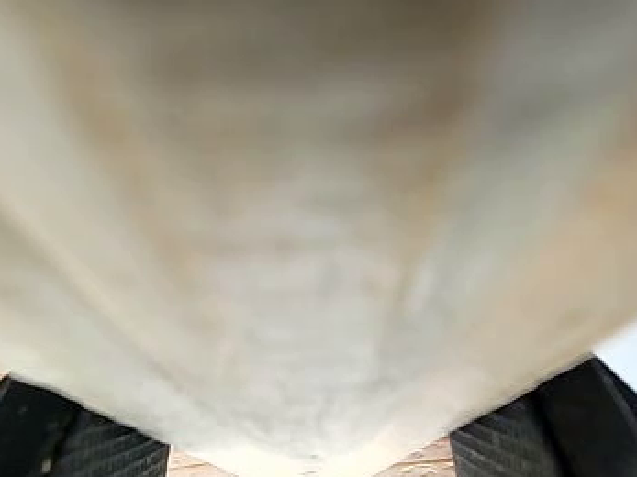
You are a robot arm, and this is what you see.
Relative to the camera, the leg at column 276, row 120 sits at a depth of 0.040 m.
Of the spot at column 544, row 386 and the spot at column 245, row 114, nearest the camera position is the spot at column 245, row 114.
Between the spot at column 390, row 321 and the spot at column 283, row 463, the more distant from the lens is the spot at column 283, row 463.
